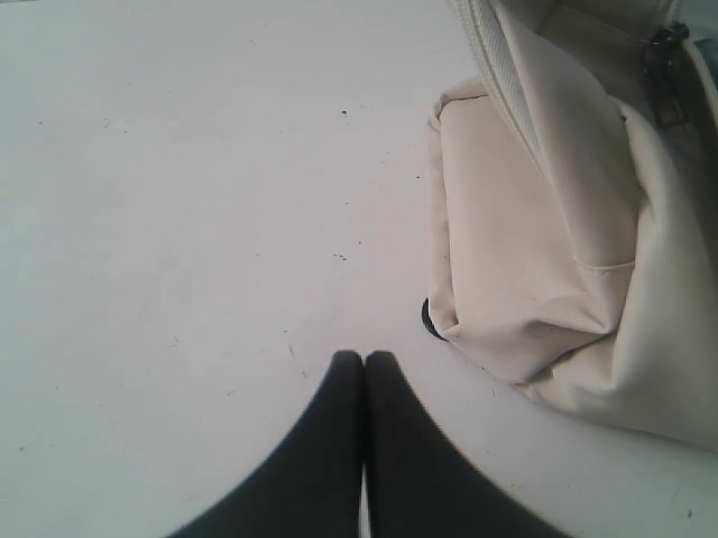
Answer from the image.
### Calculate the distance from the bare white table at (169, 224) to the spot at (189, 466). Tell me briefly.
The distance is about 16.7 centimetres.

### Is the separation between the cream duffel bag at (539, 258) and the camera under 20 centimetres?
No

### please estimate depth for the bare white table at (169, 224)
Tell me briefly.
Maybe 35.2 centimetres.

